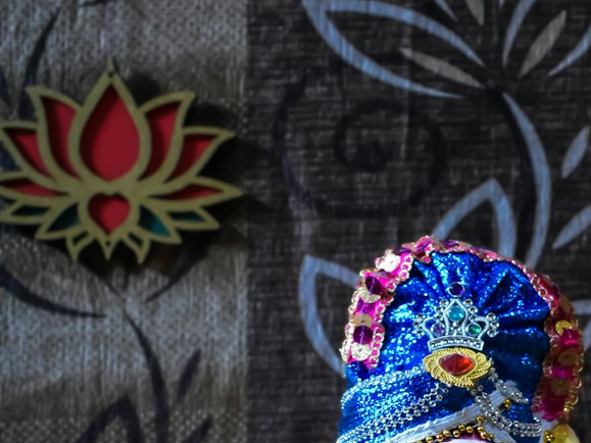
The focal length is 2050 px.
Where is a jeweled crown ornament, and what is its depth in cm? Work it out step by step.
Pixel: (456, 341)
Edges: (455, 296), (458, 385)
Span in pixels = √((458 - 455)² + (385 - 296)²) = 89 px
Real span ≈ 3.8 cm
Distance from the camera = focal length × real span / span in pixels = 2050 × 3.8 / 89 = 87.5 cm
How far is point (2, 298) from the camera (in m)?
1.12
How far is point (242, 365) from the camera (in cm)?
111.9
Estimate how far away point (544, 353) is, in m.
0.90
